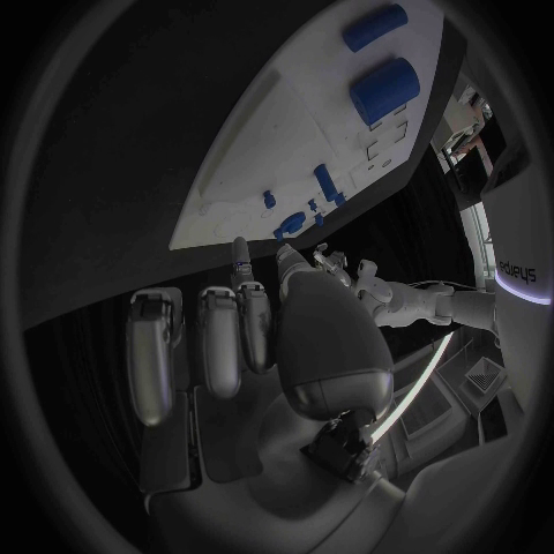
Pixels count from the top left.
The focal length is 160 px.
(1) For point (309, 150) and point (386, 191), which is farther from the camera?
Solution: point (386, 191)
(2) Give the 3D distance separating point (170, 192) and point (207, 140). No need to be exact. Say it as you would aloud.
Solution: fifty-eight millimetres
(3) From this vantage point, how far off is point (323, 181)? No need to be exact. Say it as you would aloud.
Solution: one hundred sixty-seven millimetres
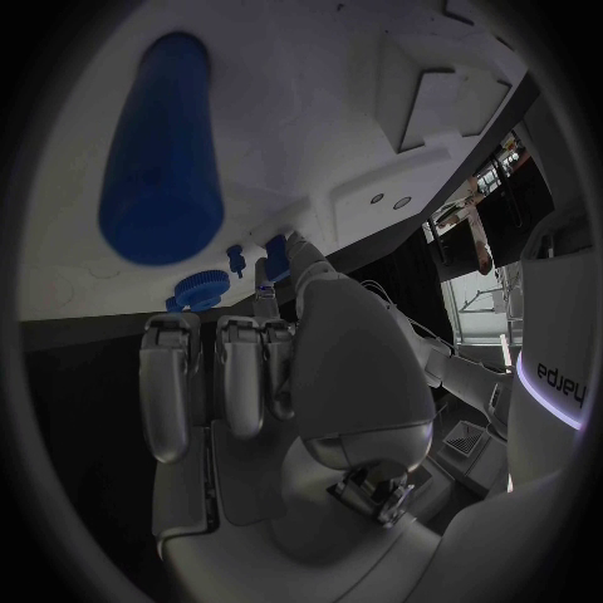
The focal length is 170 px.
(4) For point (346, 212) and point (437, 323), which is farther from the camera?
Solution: point (437, 323)
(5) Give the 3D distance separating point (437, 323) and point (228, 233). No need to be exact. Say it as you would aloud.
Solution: one thousand six hundred thirty-nine millimetres
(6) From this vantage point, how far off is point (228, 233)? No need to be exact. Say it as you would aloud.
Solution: one hundred eleven millimetres
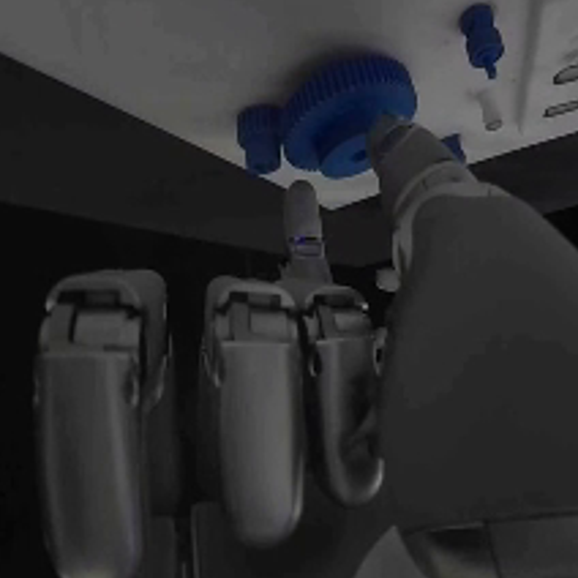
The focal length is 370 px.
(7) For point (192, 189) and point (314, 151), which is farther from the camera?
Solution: point (192, 189)
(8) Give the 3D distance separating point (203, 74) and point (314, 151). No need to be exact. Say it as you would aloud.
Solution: fifty-six millimetres
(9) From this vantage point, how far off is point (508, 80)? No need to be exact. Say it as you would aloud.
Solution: one hundred forty-five millimetres
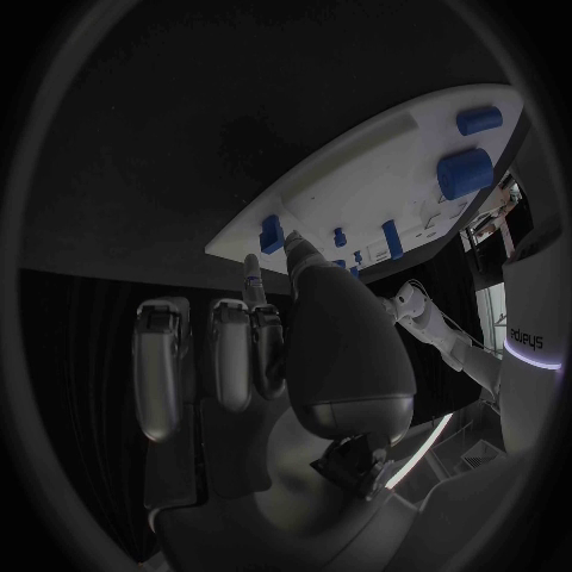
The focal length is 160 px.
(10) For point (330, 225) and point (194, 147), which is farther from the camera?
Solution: point (330, 225)
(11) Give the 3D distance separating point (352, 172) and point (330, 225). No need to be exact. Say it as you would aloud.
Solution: sixty-three millimetres
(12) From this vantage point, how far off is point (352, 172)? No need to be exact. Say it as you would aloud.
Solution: ninety-four millimetres
